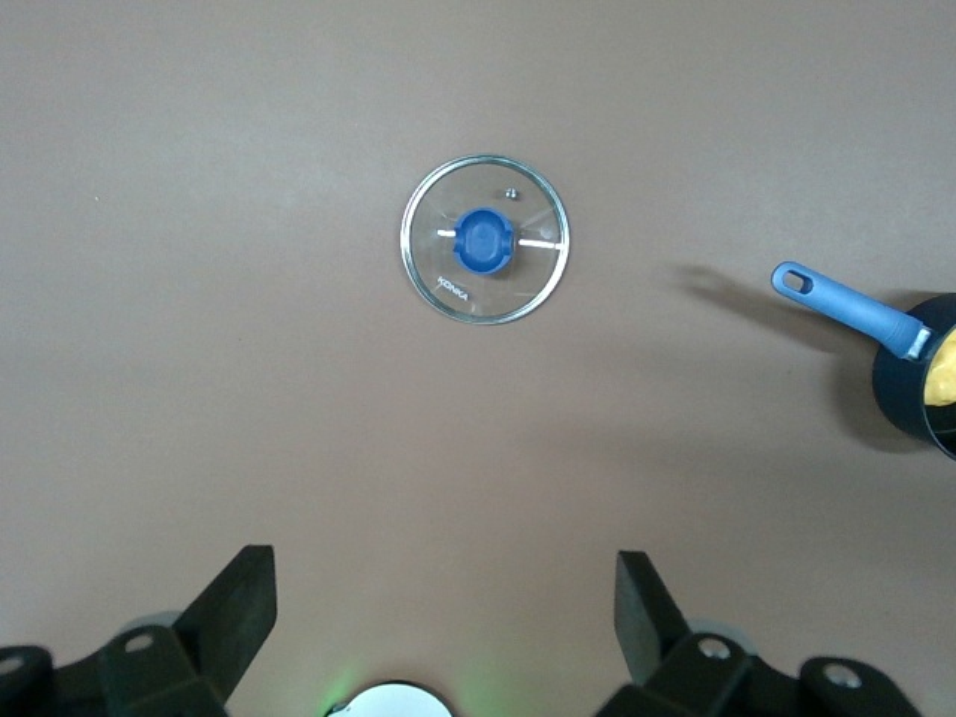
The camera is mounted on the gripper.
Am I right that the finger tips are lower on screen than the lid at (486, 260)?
yes
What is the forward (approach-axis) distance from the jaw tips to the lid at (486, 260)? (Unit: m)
approx. 0.393 m
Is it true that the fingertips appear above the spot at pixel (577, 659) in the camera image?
yes
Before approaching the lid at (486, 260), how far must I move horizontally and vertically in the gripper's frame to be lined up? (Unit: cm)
right by 1.3 cm; up by 12.6 cm
